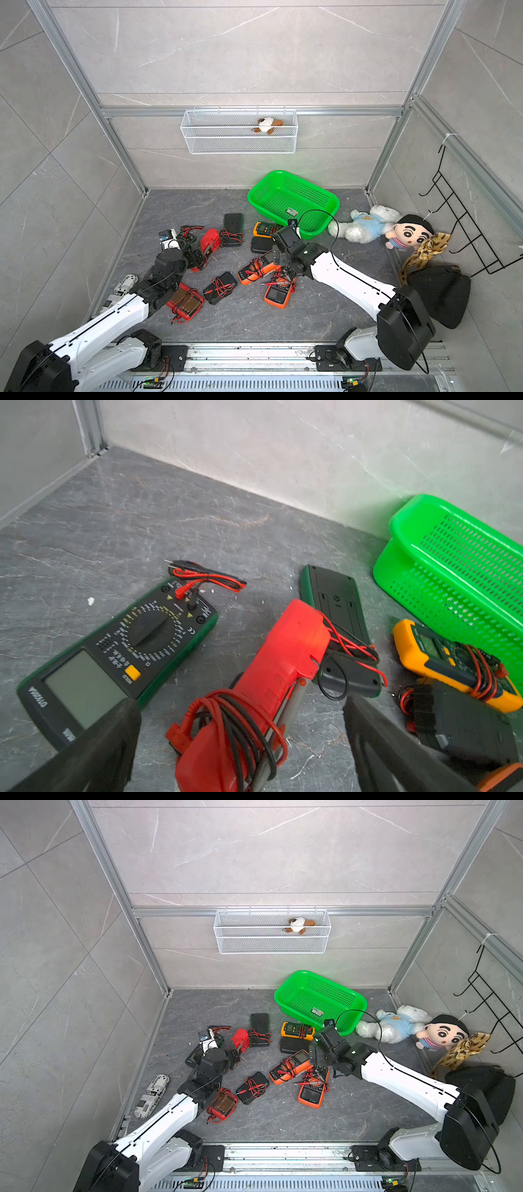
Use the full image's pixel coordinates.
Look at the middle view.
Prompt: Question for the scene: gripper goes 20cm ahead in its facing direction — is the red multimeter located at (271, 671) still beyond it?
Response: nope

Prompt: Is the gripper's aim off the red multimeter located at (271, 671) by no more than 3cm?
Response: nope

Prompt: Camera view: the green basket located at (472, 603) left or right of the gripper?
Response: right

